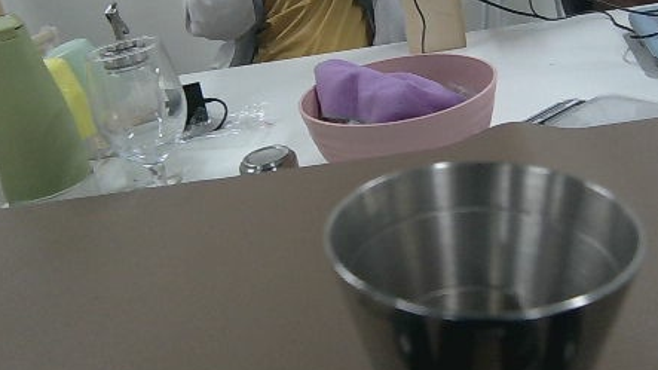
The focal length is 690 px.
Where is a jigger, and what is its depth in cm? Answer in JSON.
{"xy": [486, 272], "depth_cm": 23.1}
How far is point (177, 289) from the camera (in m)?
0.39
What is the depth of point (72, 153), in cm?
60.1
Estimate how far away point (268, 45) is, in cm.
148.9
